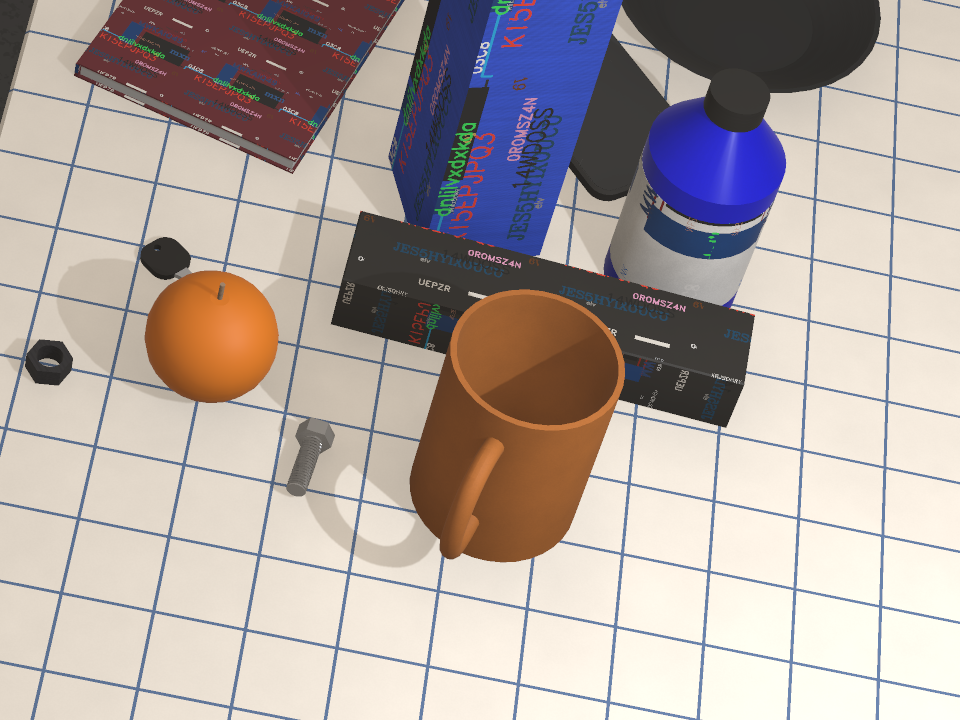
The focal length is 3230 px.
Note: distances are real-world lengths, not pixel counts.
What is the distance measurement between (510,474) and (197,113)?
299 mm

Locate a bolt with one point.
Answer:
[311,445]

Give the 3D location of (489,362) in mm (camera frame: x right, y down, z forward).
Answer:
(5, 1, 1535)

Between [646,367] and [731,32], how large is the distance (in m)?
0.28

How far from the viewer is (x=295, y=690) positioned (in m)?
1.47

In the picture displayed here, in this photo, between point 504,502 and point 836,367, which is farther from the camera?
point 836,367

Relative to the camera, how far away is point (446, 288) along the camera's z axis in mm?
1582

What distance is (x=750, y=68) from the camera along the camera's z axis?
5.793 ft

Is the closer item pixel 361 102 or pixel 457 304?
pixel 457 304

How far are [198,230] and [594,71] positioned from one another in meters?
0.22

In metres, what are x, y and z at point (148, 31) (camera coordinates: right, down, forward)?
(-0.173, -0.171, 1.686)

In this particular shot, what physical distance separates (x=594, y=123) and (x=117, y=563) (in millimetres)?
386

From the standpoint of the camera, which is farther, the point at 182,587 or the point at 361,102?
the point at 361,102

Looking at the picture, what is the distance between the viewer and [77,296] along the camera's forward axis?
158.1cm

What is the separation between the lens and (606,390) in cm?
150.3

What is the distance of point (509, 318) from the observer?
1.51 metres

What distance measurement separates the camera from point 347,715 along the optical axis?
1.46 m

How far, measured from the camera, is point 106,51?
167.1cm

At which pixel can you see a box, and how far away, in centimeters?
(456, 272), 159.0 centimeters
